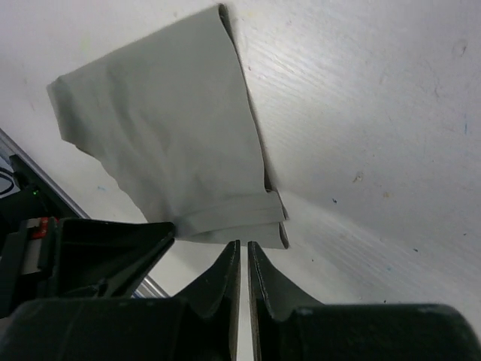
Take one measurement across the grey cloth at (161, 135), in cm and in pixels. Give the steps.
Actual span ~ 16.2 cm
Endpoints: (132, 43), (194, 240)
Span in pixels = sqrt((194 - 132)**2 + (240 - 43)**2) = 207 px
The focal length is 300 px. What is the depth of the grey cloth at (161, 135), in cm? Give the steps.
Depth = focal length * actual span / span in pixels = 300 * 16.2 / 207 = 23.5 cm
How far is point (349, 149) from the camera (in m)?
0.144
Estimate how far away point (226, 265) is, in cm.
10.7
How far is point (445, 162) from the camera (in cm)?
12.2
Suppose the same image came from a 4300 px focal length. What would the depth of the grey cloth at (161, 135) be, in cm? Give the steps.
Depth = focal length * actual span / span in pixels = 4300 * 16.2 / 207 = 336.5 cm
